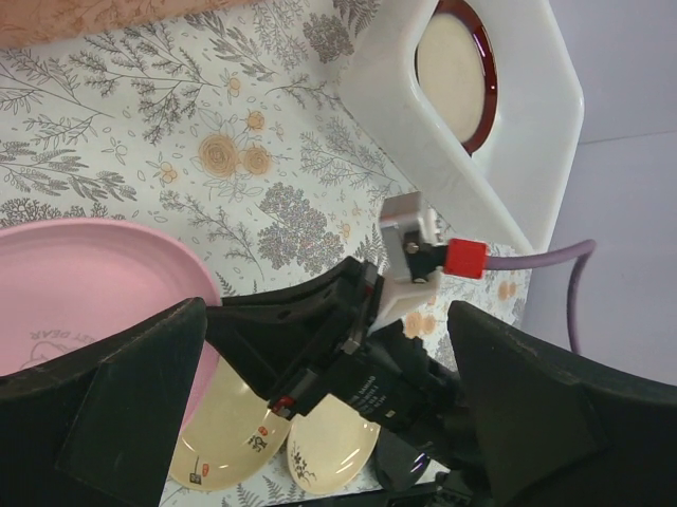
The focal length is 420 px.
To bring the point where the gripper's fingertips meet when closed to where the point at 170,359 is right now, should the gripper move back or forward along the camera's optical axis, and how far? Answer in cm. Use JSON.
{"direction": "back", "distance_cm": 3.2}

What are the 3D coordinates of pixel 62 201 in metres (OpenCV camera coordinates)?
(-0.199, -0.042, 0.305)

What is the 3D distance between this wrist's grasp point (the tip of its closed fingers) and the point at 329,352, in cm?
10.3

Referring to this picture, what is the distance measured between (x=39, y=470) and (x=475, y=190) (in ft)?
1.546

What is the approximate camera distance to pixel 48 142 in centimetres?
29.7

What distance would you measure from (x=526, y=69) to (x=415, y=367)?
0.581 m

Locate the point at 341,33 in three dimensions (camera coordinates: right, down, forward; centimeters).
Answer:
(1.3, -25.8, 47.4)

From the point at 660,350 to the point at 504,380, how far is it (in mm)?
829

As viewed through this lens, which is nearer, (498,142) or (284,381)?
(284,381)

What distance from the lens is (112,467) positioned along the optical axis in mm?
87

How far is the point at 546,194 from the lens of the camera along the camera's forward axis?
62.6cm

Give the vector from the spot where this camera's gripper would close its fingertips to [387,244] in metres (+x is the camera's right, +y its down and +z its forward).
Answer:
(0.031, -0.025, 0.065)

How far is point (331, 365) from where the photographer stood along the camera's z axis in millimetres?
240

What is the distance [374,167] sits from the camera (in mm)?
527

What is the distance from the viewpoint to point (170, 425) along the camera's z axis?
0.384 feet

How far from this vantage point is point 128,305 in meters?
0.251

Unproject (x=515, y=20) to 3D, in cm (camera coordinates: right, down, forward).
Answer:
(25.8, -33.0, 57.0)

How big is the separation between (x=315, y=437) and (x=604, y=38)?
0.714 metres

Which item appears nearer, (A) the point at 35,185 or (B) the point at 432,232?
(B) the point at 432,232

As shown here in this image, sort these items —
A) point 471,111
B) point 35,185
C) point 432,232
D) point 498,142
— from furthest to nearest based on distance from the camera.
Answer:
1. point 498,142
2. point 471,111
3. point 35,185
4. point 432,232

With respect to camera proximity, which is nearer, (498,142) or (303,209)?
(303,209)

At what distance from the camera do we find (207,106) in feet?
1.229

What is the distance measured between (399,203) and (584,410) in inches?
6.58

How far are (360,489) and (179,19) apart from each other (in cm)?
57.8

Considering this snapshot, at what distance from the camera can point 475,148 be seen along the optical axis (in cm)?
59.1

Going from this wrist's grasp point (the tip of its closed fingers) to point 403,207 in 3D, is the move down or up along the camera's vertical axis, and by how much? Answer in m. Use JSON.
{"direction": "up", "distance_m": 0.044}

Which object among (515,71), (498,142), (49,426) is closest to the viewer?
(49,426)
